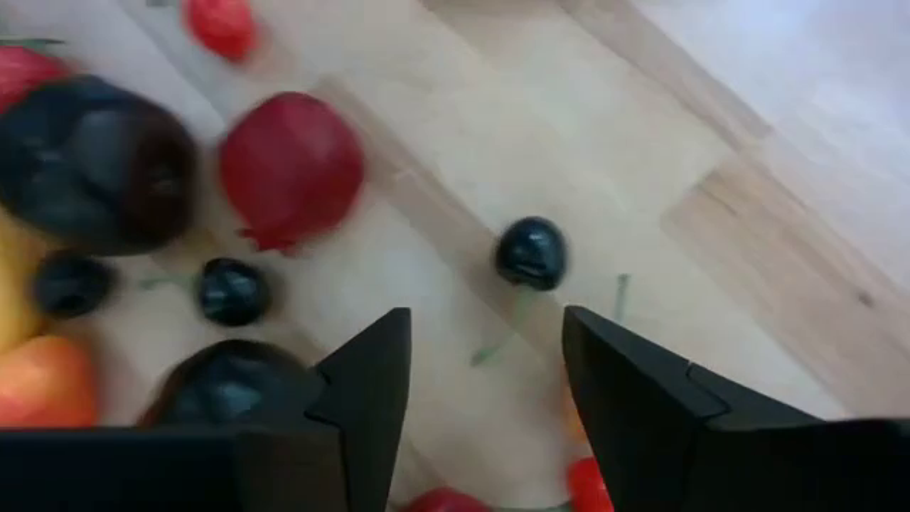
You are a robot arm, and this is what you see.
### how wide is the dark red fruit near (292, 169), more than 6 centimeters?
no

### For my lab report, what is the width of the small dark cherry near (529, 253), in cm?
2.3 centimeters

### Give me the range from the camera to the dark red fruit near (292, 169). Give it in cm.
13.5 centimeters

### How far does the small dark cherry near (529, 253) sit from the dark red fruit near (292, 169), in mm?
76 millimeters

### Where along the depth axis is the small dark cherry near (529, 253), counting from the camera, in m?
0.147 meters

